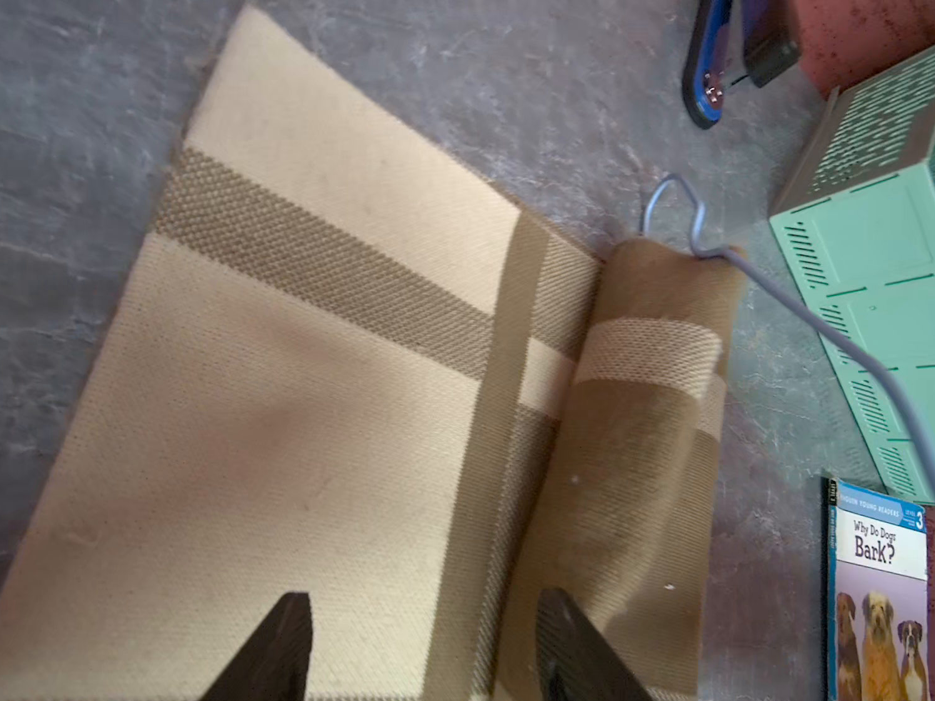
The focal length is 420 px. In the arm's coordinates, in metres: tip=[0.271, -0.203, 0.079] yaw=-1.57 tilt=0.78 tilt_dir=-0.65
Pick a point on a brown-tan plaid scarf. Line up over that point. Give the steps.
Brown-tan plaid scarf: at (313, 428)
Where the gripper would land: (335, 546)
Error right in the picture ≈ -0.009 m
Error up in the picture ≈ 0.039 m
Picture right, in the arm's axes = (cos(yaw), sin(yaw)) = (cos(-1.57), sin(-1.57)) = (0.001, -1.000)
Picture up, in the arm's axes = (-sin(yaw), cos(yaw)) = (1.000, 0.001)
Move = error right × picture right + error up × picture up = -0.009 × (0.001, -1.000) + 0.039 × (1.000, 0.001) = (0.039, 0.009) m
New position = tip + move = (0.271, -0.203) + (0.039, 0.009) = (0.310, -0.194) m
Length of the move = √(0.039² + 0.009²) = 0.040 m
Lined up before the move (within 0.02 m)? 0.040 ≥ 0.02, so no
